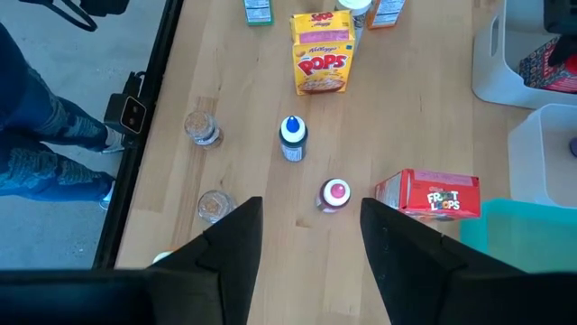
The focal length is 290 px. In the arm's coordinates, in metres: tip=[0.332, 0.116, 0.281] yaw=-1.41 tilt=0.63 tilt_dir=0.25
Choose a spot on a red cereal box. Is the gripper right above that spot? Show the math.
Red cereal box: at (428, 195)
Where the gripper would land: (309, 232)
Error right in the image ≈ 0.112 m
Error up in the image ≈ 0.030 m
Image right, in the arm's axes = (cos(yaw), sin(yaw)) = (cos(-1.41), sin(-1.41)) = (0.160, -0.987)
Image up, in the arm's axes = (-sin(yaw), cos(yaw)) = (0.987, 0.160)
Move = error right × image right + error up × image up = 0.112 × (0.160, -0.987) + 0.030 × (0.987, 0.160) = (0.048, -0.106) m
Target = tip + move = (0.332, 0.116) + (0.048, -0.106) = (0.380, 0.010) m
Distance to move = √(0.048² + (-0.106)²) = 0.116 m
Lined up (within 0.02 m)? 0.116 ≥ 0.02, so no
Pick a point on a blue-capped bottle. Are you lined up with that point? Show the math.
Blue-capped bottle: at (292, 135)
Where the gripper would land: (309, 232)
Error right in the image ≈ -0.018 m
Error up in the image ≈ 0.102 m
Image right, in the arm's axes = (cos(yaw), sin(yaw)) = (cos(-1.41), sin(-1.41)) = (0.160, -0.987)
Image up, in the arm's axes = (-sin(yaw), cos(yaw)) = (0.987, 0.160)
Move = error right × image right + error up × image up = -0.018 × (0.160, -0.987) + 0.102 × (0.987, 0.160) = (0.098, 0.034) m
Target = tip + move = (0.332, 0.116) + (0.098, 0.034) = (0.430, 0.150) m
Distance to move = √(0.098² + 0.034²) = 0.104 m
Lined up (within 0.02 m)? 0.104 ≥ 0.02, so no
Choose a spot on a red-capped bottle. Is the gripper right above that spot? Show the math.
Red-capped bottle: at (335, 195)
Where the gripper would land: (309, 232)
Error right in the image ≈ 0.027 m
Error up in the image ≈ 0.035 m
Image right, in the arm's axes = (cos(yaw), sin(yaw)) = (cos(-1.41), sin(-1.41)) = (0.160, -0.987)
Image up, in the arm's axes = (-sin(yaw), cos(yaw)) = (0.987, 0.160)
Move = error right × image right + error up × image up = 0.027 × (0.160, -0.987) + 0.035 × (0.987, 0.160) = (0.039, -0.021) m
Target = tip + move = (0.332, 0.116) + (0.039, -0.021) = (0.371, 0.095) m
Distance to move = √(0.039² + (-0.021)²) = 0.044 m
Lined up (within 0.02 m)? 0.044 ≥ 0.02, so no
